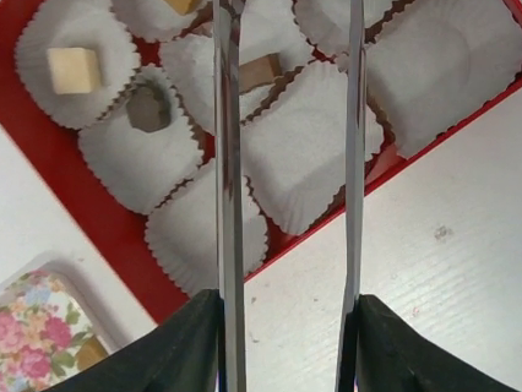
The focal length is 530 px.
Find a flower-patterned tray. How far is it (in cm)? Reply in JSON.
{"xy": [31, 341], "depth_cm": 41.3}
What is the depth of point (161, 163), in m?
0.339
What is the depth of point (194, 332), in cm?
10.7
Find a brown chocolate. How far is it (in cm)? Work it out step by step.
Position in the image: (259, 74)
Edge pixels: (239, 79), (279, 66)
Size in pixels = sqrt((279 - 239)**2 + (79 - 66)**2) = 42 px
True size ~ 2.5 cm
Depth = focal length * true size / size in pixels = 530 * 2.5 / 42 = 31.5 cm
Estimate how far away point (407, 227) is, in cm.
31.9
